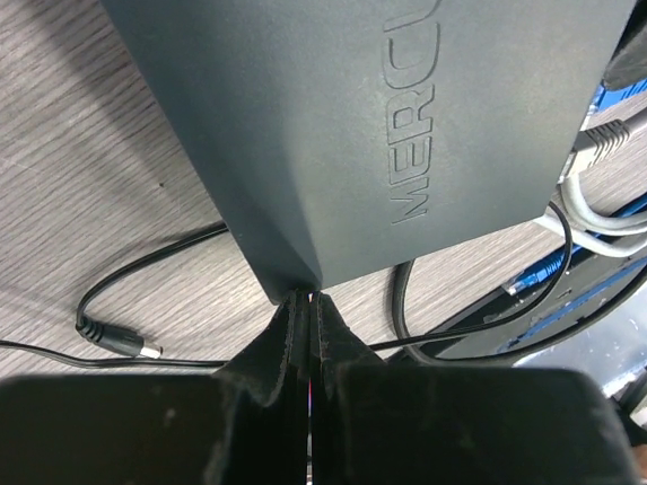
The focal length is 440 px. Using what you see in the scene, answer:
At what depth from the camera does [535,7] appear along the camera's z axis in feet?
0.294

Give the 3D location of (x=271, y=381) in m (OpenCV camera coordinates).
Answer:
(-0.009, 0.023, 0.073)

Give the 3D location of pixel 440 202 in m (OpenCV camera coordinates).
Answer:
(0.034, -0.012, 0.131)

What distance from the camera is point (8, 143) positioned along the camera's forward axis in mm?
104

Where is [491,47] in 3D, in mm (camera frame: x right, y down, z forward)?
(36, -42, 95)

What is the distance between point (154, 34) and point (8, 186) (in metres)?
0.066

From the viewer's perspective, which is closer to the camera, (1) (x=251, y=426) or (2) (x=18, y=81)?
(1) (x=251, y=426)

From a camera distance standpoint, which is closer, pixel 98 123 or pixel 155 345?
pixel 98 123

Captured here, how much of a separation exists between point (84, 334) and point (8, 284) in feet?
0.101

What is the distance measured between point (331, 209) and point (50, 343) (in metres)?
0.112

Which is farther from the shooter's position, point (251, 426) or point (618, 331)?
point (618, 331)

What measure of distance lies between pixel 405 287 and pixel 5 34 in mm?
178

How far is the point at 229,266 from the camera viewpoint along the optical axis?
0.164 m

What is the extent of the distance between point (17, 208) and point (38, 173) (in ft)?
0.041

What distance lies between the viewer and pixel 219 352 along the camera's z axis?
0.199m

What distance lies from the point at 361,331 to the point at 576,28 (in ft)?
0.578

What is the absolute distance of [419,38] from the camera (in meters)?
0.089

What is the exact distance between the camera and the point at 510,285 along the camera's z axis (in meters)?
0.284

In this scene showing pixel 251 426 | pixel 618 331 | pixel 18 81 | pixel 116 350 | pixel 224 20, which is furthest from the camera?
pixel 618 331

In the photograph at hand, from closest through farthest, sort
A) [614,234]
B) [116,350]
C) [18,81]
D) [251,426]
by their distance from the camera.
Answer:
1. [251,426]
2. [18,81]
3. [116,350]
4. [614,234]

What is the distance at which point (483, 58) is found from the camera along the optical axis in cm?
9.6

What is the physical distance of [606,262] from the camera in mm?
322

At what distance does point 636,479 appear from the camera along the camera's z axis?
0.030 meters
